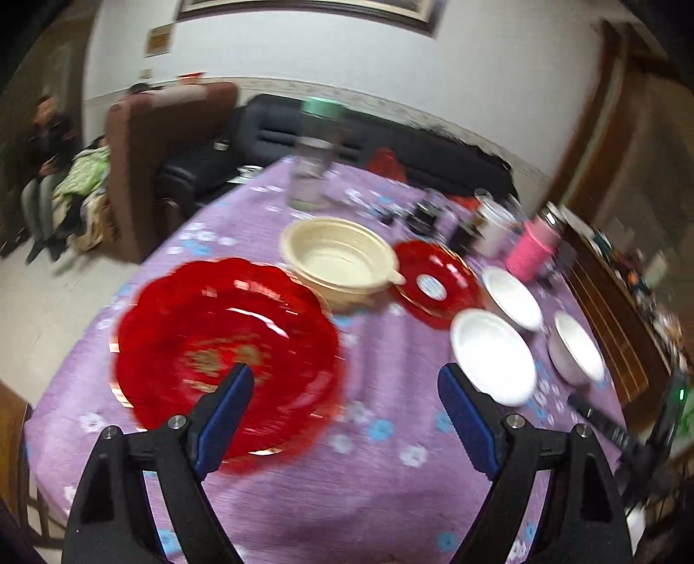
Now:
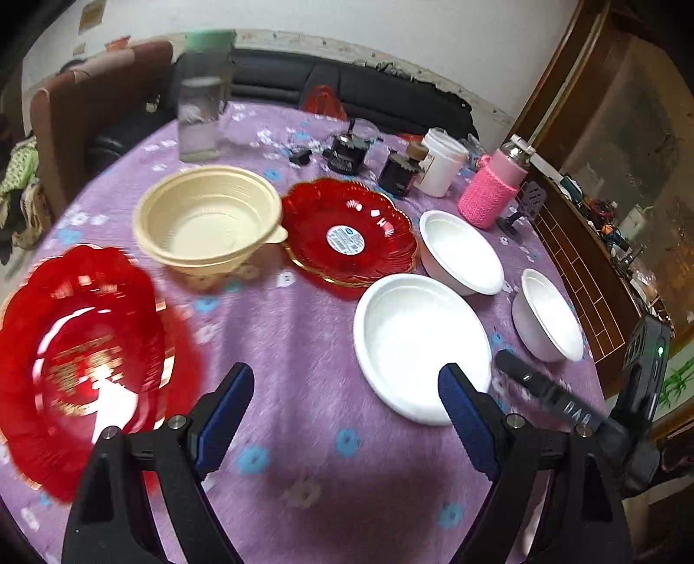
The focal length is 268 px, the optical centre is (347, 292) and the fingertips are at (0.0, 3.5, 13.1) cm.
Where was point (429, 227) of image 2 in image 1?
[491, 281]
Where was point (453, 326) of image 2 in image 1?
[510, 350]
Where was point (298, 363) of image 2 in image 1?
[410, 368]
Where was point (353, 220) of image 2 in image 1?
[435, 272]
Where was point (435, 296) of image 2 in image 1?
[500, 329]
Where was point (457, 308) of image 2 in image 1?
[514, 339]
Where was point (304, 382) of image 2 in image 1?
[414, 380]
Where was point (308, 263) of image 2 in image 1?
[411, 300]
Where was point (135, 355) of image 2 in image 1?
[290, 352]
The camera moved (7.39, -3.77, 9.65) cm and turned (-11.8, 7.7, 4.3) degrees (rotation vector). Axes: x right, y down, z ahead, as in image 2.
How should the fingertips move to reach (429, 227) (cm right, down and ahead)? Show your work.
In image 1: (491, 281)
Lens distortion: too large to triangulate
Depth ≈ 32.4 cm
Right of the camera ≈ 10.6 cm
Down from the camera ≈ -8.2 cm
From the fingertips = (right, down, depth) - fingertips = (10.6, -8.2, 32.4) - (0.0, 3.5, 13.1) = (10.6, -11.7, 19.3) cm
Between the fingers? no
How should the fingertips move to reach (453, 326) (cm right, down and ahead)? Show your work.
In image 1: (510, 350)
Lens distortion: too large to triangulate
Depth ≈ 24.3 cm
Right of the camera ≈ 10.3 cm
Down from the camera ≈ 3.2 cm
From the fingertips = (right, down, depth) - fingertips = (10.3, 3.2, 24.3) - (0.0, 3.5, 13.1) = (10.3, -0.3, 11.2) cm
Between the fingers? no
